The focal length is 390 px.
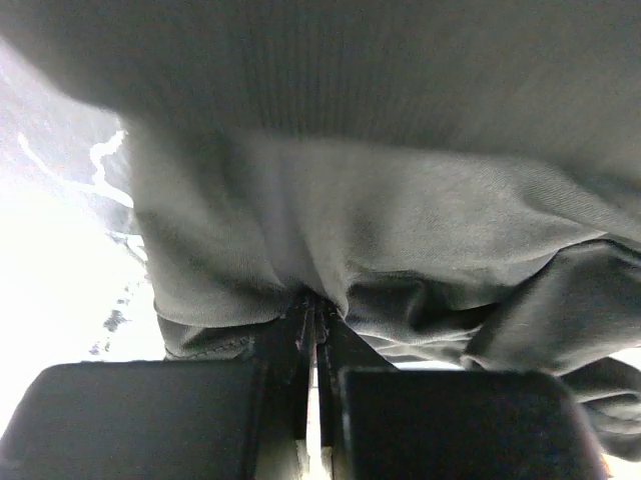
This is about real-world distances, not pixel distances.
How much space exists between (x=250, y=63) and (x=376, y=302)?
0.281 ft

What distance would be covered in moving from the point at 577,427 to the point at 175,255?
9.6 centimetres

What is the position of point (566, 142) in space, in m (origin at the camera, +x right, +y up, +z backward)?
(0.051, 0.021, -0.080)

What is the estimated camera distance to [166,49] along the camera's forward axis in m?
0.061

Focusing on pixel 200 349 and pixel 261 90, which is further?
pixel 200 349

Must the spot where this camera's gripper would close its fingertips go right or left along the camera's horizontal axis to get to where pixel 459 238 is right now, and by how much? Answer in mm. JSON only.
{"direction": "right", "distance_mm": 39}

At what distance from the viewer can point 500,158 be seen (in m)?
0.084

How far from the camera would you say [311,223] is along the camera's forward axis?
101 mm

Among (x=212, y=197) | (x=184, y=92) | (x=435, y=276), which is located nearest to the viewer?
(x=184, y=92)

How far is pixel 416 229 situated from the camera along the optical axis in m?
0.104

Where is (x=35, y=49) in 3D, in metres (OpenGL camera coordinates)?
(-0.044, 0.030, -0.059)

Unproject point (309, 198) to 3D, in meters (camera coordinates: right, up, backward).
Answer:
(-0.003, 0.011, -0.094)

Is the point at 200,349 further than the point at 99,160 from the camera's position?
Yes

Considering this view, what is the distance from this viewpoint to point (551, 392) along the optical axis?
0.033 metres

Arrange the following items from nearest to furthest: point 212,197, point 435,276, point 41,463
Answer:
1. point 41,463
2. point 212,197
3. point 435,276

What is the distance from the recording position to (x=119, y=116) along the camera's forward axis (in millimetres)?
71

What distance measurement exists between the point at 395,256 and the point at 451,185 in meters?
0.030

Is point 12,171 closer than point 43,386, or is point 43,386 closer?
point 43,386

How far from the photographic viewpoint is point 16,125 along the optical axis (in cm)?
7.0

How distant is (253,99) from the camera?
70 millimetres

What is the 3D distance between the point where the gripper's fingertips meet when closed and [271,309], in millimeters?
29

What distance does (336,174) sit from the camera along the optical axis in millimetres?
87

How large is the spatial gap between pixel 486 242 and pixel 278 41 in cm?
7.6

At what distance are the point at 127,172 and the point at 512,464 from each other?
0.084 meters

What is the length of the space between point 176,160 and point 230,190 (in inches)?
0.54

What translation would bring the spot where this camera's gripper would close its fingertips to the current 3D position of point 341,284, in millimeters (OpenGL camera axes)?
(8, 6, 25)
